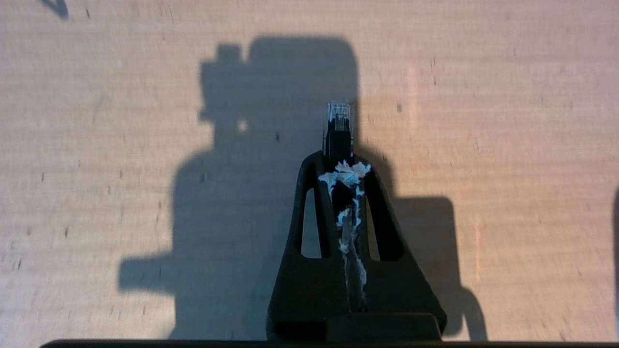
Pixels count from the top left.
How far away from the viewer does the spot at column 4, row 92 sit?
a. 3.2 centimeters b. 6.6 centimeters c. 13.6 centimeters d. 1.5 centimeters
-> c
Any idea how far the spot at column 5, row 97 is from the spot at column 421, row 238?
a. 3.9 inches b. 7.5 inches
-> b
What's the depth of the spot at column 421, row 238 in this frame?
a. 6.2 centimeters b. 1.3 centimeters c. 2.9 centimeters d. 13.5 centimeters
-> d
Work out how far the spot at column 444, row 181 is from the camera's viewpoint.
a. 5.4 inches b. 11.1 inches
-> a
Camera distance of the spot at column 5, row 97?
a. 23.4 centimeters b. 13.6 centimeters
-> b
